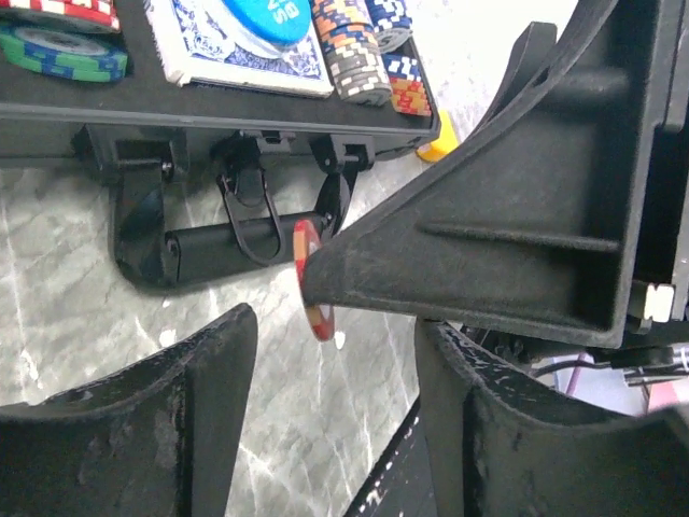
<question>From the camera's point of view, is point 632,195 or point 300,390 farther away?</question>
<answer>Point 300,390</answer>
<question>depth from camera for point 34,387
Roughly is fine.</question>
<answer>About 17 cm</answer>
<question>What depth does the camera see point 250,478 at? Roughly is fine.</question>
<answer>About 22 cm</answer>
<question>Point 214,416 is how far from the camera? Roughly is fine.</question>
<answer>About 10 cm</answer>
